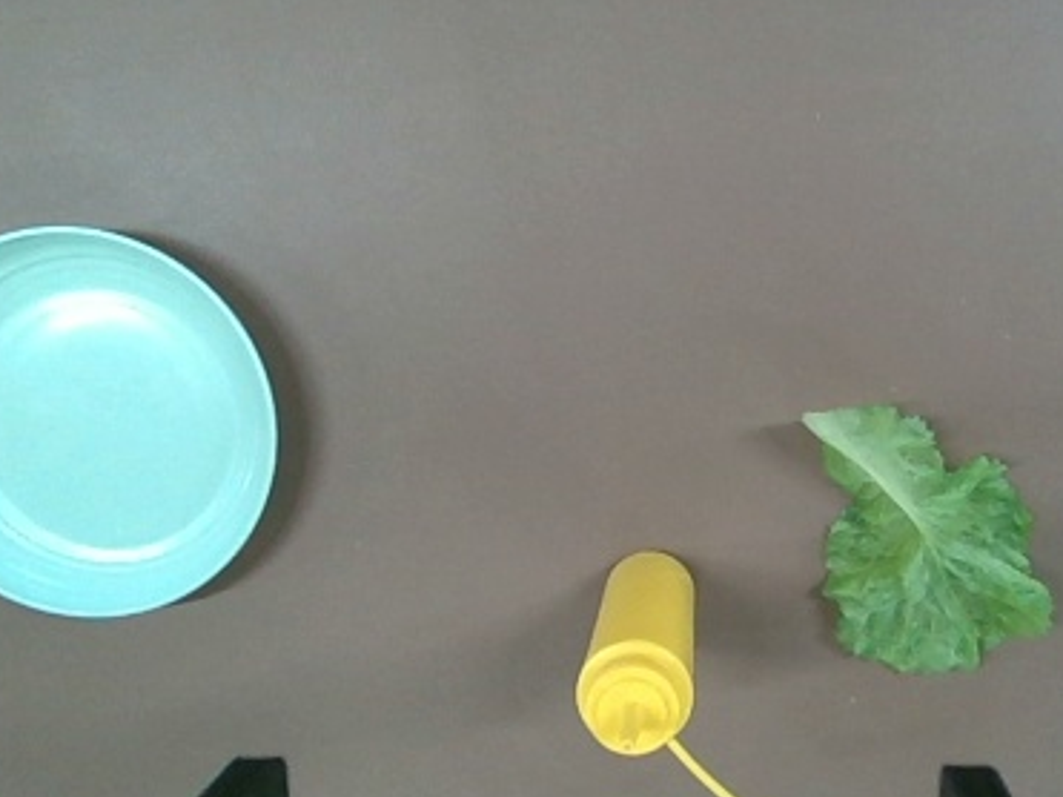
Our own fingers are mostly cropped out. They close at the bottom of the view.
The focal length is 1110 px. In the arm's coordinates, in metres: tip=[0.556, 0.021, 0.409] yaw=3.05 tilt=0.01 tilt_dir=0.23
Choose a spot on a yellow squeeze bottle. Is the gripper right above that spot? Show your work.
Yellow squeeze bottle: pixel (637, 686)
Going straight down, the gripper lands at: (679, 408)
Gap right in the image ≈ -0.015 m
Gap up in the image ≈ -0.090 m
Image right, in the arm's axes = (cos(yaw), sin(yaw)) = (cos(3.05), sin(3.05)) = (-0.996, 0.091)
Image up, in the arm's axes = (-sin(yaw), cos(yaw)) = (-0.091, -0.996)
Move = gap right * image right + gap up * image up = -0.015 * (-0.996, 0.091) + (-0.090) * (-0.091, -0.996) = (0.023, 0.088) m
New position = tip + move = (0.556, 0.021) + (0.023, 0.088) = (0.579, 0.109) m
Length of the move = sqrt(0.023^2 + 0.088^2) = 0.091 m
Lined up (within 0.02 m)? 0.091 >= 0.02, so no
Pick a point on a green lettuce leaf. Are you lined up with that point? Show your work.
Green lettuce leaf: pixel (929, 583)
Going straight down, the gripper lands at: (679, 408)
Gap right in the image ≈ 0.128 m
Gap up in the image ≈ -0.090 m
Image right, in the arm's axes = (cos(yaw), sin(yaw)) = (cos(3.05), sin(3.05)) = (-0.996, 0.091)
Image up, in the arm's axes = (-sin(yaw), cos(yaw)) = (-0.091, -0.996)
Move = gap right * image right + gap up * image up = 0.128 * (-0.996, 0.091) + (-0.090) * (-0.091, -0.996) = (-0.119, 0.101) m
New position = tip + move = (0.556, 0.021) + (-0.119, 0.101) = (0.437, 0.122) m
Length of the move = sqrt((-0.119)^2 + 0.101^2) = 0.156 m
Lined up (within 0.02 m)? 0.156 >= 0.02, so no
